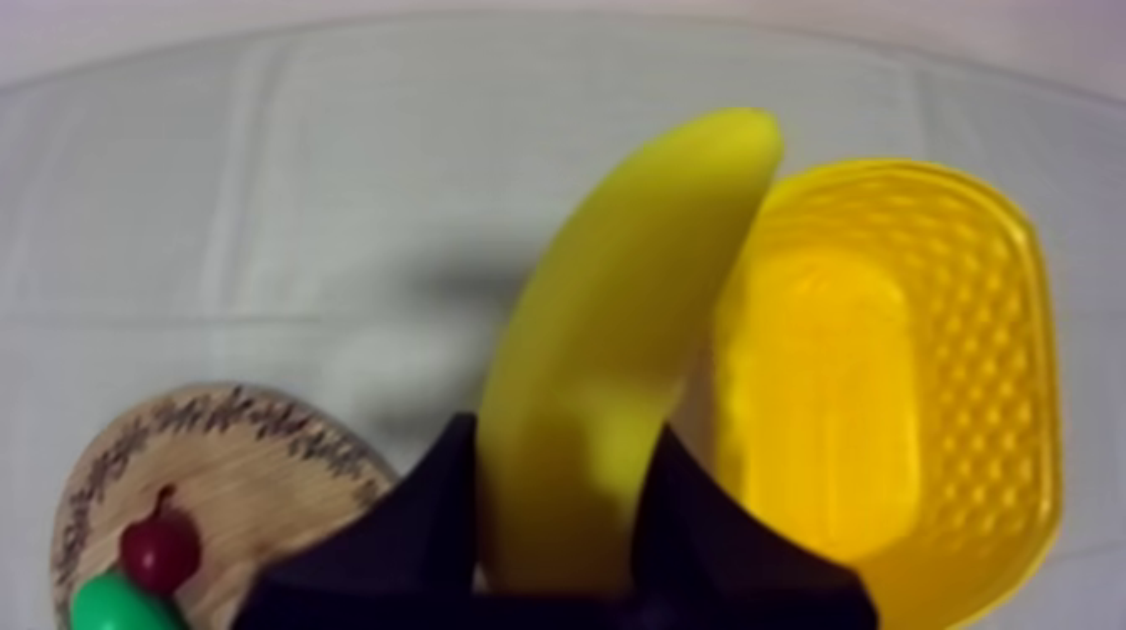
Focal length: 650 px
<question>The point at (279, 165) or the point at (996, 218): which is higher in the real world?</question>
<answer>The point at (996, 218)</answer>
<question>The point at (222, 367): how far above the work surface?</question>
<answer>0.0 centimeters</answer>
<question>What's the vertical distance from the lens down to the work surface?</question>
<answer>35.7 centimeters</answer>
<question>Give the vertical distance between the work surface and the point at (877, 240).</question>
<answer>2.7 centimeters</answer>
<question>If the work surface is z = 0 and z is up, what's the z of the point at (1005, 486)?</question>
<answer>6.7 centimeters</answer>
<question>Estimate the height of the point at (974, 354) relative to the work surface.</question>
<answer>4.6 centimeters</answer>
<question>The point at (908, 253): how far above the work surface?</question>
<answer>2.8 centimeters</answer>
